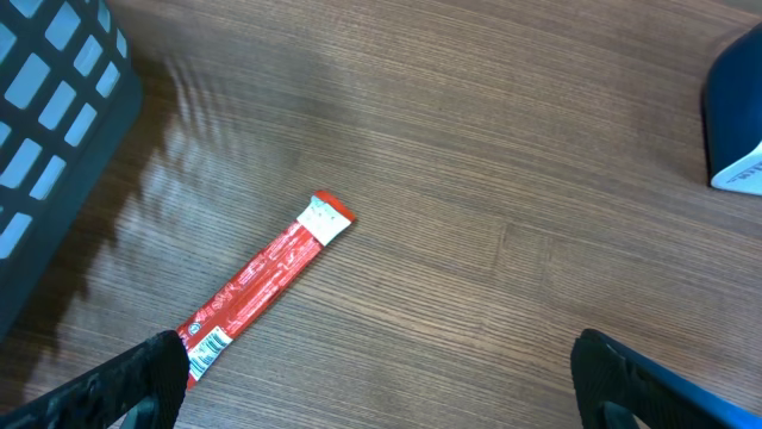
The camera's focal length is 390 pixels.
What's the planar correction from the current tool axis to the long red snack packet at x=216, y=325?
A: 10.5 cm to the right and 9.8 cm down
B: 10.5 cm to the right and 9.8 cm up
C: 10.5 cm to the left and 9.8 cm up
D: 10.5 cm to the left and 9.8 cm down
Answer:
D
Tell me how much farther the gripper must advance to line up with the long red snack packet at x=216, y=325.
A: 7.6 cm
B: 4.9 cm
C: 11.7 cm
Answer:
C
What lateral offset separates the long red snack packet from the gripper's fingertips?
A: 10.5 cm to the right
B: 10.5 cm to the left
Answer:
B
